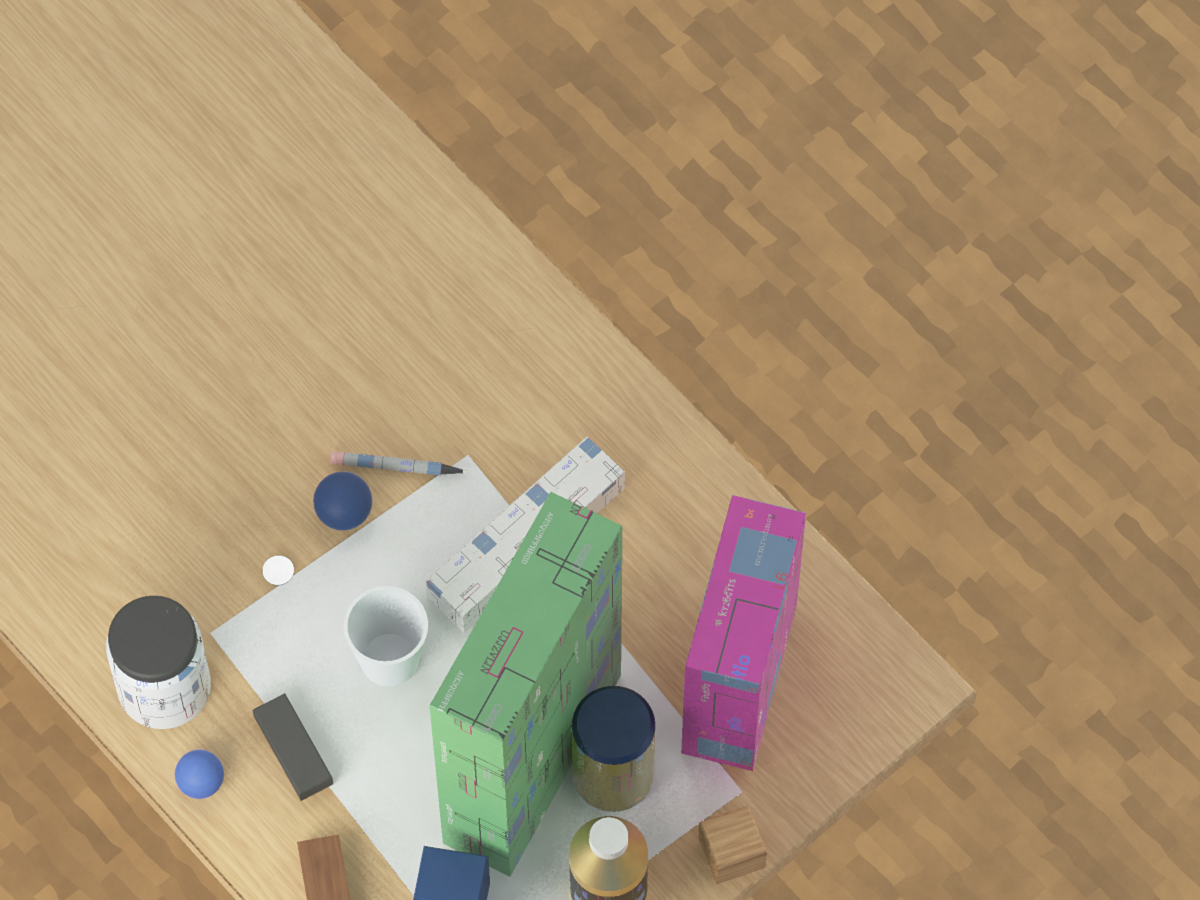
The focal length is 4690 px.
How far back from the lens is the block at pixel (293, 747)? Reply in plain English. 12 feet.
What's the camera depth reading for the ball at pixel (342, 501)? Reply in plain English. Estimated at 13 feet.
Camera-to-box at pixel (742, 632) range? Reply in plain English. Around 12 feet.
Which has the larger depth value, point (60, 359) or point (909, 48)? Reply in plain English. I think point (909, 48).
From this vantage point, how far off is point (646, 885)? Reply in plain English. About 12 feet from the camera.
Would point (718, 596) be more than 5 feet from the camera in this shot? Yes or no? Yes.
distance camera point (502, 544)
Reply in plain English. Roughly 13 feet.
